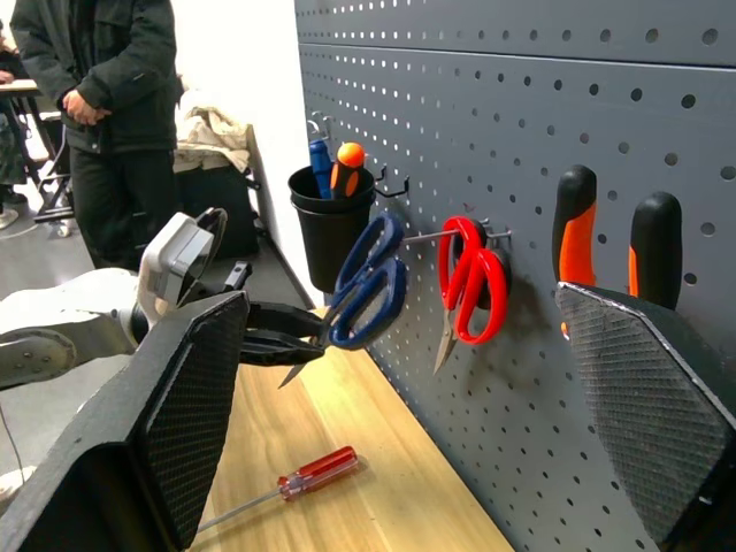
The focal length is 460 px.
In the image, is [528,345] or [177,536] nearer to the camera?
[177,536]

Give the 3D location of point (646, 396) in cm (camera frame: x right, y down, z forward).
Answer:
(4.6, 2.0, 7.3)

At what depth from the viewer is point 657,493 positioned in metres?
0.070

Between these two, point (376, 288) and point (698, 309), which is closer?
point (698, 309)

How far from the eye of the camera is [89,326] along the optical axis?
32.7 cm

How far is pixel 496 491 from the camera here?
1.321 feet

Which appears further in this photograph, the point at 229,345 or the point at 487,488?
the point at 487,488

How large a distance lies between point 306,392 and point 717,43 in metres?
0.505

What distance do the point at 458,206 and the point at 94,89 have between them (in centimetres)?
126.0

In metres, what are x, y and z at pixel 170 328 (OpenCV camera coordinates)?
(-0.033, 0.009, 0.076)

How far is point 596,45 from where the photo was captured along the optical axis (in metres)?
0.207

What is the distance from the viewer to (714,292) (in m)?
0.186

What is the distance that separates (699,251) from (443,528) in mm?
324

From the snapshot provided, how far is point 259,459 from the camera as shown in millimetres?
478

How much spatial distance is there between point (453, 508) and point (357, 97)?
0.415m

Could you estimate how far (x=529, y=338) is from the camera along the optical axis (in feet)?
0.997

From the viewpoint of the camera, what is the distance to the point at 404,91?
378 mm
